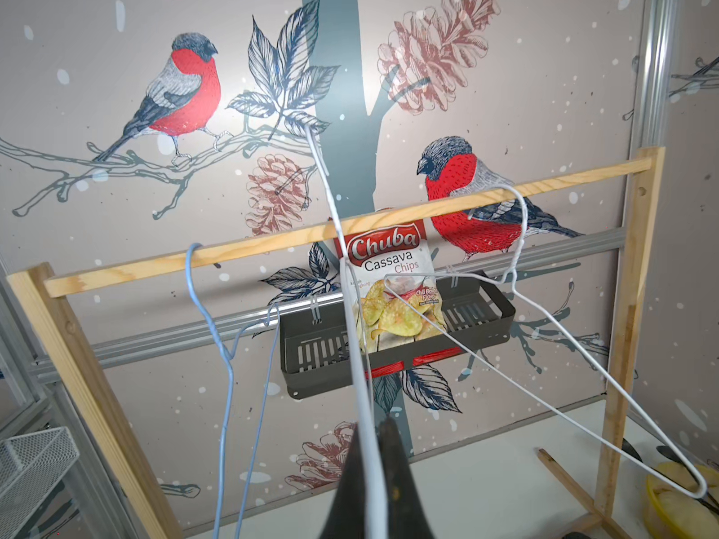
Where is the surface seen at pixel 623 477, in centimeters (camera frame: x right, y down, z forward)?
(53.2, 39.1, 59.9)

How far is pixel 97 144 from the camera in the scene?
47.3 centimetres

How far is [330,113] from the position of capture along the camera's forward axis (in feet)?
1.738

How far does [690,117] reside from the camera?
54.5cm

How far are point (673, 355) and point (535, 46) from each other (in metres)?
0.695

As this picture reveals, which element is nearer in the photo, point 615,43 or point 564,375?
point 615,43

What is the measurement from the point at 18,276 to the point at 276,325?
377 mm

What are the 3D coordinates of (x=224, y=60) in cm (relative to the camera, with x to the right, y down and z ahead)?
(-21.3, -30.8, 47.7)

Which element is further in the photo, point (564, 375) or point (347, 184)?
point (564, 375)

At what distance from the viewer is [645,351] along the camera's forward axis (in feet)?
2.370

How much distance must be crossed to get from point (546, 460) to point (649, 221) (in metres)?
0.528

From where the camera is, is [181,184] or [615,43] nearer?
[181,184]

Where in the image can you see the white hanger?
(366,410)

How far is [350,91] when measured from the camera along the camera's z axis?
52.5 centimetres

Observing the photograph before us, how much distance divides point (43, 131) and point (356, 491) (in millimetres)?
649

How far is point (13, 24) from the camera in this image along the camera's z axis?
0.417 m

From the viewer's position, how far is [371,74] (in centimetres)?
52.3

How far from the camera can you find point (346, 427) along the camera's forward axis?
714mm
